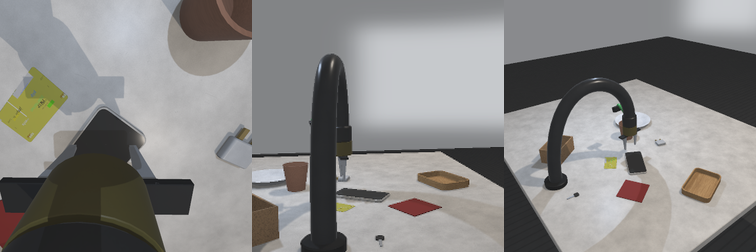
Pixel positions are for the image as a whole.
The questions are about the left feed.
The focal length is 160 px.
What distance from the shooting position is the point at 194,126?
0.729 ft

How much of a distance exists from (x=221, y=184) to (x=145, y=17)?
249 mm

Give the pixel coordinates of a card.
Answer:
(31, 105)

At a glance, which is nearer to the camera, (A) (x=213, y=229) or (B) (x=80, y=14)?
(B) (x=80, y=14)

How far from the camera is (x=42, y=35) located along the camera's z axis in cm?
17.2

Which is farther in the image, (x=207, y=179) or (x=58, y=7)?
(x=207, y=179)

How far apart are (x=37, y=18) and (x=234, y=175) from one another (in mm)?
327

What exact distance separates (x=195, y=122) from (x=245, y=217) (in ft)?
0.632

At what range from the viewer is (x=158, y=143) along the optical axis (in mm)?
226

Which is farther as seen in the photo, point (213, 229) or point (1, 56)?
point (213, 229)

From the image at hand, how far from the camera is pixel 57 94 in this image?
0.632ft

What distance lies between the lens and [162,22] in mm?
180

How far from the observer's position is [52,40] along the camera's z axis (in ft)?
0.573

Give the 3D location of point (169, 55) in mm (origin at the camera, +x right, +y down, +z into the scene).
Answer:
(49, -81, 191)

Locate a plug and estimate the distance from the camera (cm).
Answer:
(240, 150), 22.4 cm

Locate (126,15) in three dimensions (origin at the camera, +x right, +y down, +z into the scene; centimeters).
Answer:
(-0.1, -11.9, 17.4)

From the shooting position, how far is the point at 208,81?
205mm

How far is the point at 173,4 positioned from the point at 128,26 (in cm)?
5.1

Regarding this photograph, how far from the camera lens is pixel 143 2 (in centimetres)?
17.2
